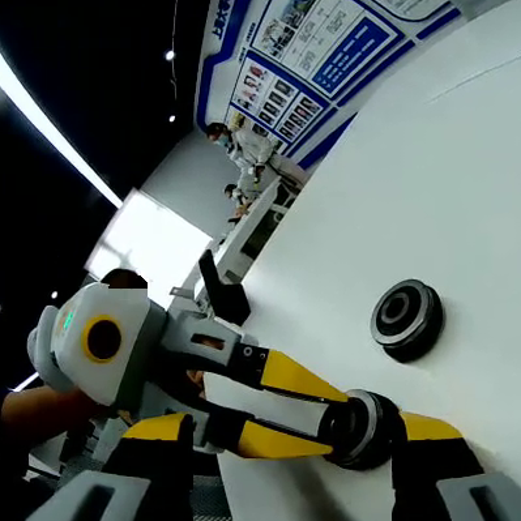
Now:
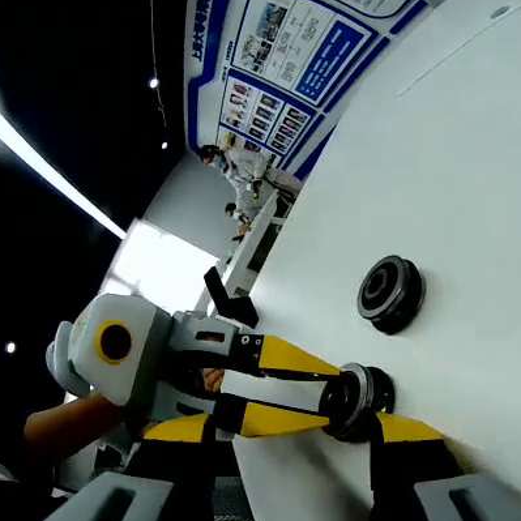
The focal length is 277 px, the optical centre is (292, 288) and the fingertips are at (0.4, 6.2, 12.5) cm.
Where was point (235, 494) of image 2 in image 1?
[212, 493]
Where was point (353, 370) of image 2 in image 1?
[361, 397]
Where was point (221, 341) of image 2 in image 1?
[219, 348]
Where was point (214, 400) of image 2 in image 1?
[208, 412]
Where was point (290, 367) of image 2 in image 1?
[296, 389]
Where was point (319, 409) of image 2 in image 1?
[319, 433]
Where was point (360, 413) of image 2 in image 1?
[367, 444]
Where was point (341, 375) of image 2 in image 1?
[348, 402]
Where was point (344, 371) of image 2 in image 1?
[351, 397]
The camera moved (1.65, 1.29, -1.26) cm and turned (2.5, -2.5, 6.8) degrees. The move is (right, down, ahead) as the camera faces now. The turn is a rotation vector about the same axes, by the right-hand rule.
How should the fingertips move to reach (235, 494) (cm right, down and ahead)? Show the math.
Same point in image 1: (212, 493)
Lens distortion: too large to triangulate
Depth by eye: about 21.1 cm
Right of the camera: about -5.5 cm
Down from the camera: about 20.1 cm
From the fingertips = (right, down, depth) - fingertips = (-5.5, 20.1, 21.1) - (0.4, 6.2, 12.5) = (-5.9, 13.9, 8.6) cm
Between the fingers? no
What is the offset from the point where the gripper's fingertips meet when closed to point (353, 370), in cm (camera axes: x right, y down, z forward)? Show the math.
Same point in image 1: (361, 397)
Lens distortion: too large to triangulate
Depth by eye: about 13.6 cm
Right of the camera: about 3.1 cm
Down from the camera: about 4.2 cm
From the fingertips = (right, down, depth) - fingertips = (3.1, 4.2, 13.6) - (0.4, 6.2, 12.5) = (2.7, -2.0, 1.1) cm
Between the fingers? no
